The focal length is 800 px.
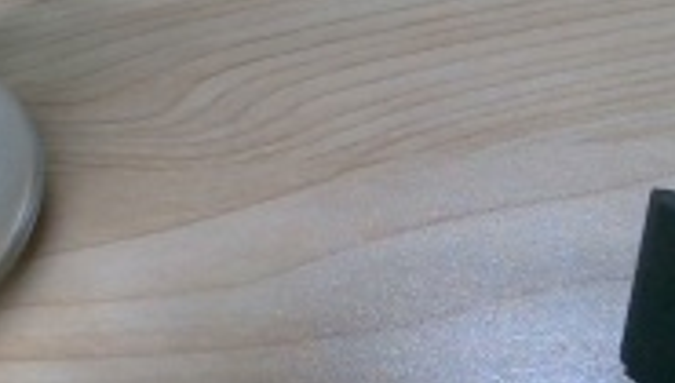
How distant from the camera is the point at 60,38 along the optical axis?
263mm

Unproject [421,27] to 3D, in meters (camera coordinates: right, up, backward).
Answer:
(0.022, 0.045, -0.223)

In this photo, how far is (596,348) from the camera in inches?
6.32

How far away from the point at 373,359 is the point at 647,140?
0.255ft

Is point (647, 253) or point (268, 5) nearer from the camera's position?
point (647, 253)

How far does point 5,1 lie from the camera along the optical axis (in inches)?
11.26

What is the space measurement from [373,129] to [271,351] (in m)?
0.064

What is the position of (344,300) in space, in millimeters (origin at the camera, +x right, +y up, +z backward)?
(1, -24, -178)

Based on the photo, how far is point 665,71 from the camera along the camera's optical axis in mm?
195

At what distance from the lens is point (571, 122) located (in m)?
0.193

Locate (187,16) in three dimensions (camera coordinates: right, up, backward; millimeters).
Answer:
(-49, 57, -252)

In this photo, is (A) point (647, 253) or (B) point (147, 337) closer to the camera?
(A) point (647, 253)

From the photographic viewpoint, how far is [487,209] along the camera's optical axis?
184mm

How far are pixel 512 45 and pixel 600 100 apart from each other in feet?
0.093

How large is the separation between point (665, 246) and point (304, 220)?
0.103 m

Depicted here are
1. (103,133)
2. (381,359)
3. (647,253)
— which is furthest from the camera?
(103,133)

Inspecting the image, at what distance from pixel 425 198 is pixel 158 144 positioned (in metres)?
0.078

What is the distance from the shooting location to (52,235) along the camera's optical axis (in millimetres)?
210

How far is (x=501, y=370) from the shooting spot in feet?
0.531

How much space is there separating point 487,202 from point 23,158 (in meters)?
0.117

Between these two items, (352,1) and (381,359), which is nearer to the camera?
(381,359)

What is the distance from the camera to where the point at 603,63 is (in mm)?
201

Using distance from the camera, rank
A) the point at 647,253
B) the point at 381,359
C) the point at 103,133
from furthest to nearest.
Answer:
the point at 103,133, the point at 381,359, the point at 647,253
